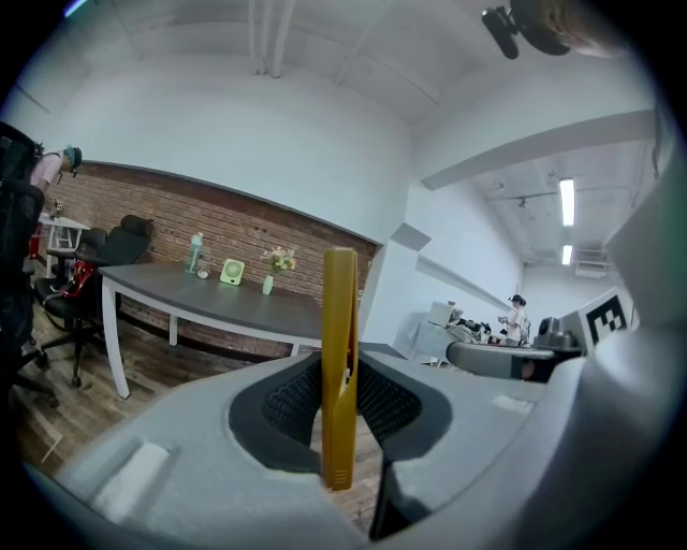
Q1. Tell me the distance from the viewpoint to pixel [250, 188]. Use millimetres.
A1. 1075

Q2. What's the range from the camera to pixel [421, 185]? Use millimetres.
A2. 1415

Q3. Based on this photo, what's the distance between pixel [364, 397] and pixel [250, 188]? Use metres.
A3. 1.42

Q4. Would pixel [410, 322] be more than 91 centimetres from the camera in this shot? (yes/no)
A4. yes

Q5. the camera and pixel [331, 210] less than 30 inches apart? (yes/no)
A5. no

